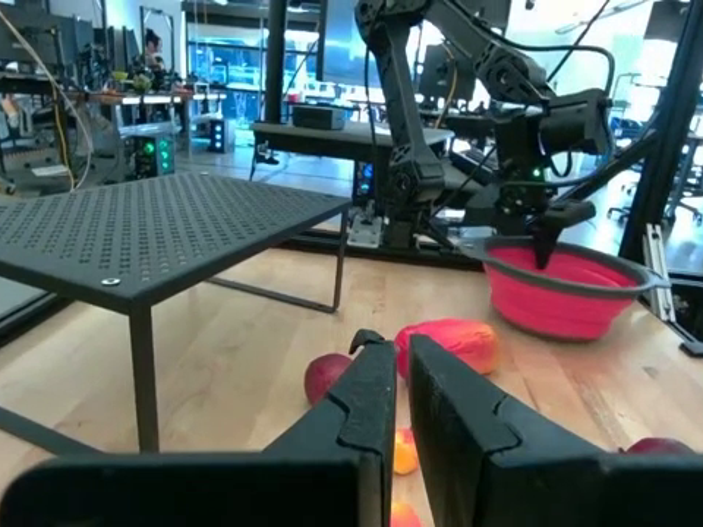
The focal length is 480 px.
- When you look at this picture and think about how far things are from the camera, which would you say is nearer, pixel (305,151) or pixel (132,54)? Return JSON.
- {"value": "pixel (305,151)"}
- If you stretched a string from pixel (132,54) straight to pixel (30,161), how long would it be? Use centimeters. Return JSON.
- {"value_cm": 138}
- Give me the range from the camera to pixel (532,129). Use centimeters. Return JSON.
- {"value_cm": 58}
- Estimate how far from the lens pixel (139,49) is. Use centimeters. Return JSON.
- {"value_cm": 439}
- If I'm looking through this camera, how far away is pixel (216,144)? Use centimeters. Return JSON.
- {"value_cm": 484}
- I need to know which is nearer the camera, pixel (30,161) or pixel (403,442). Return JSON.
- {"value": "pixel (403,442)"}
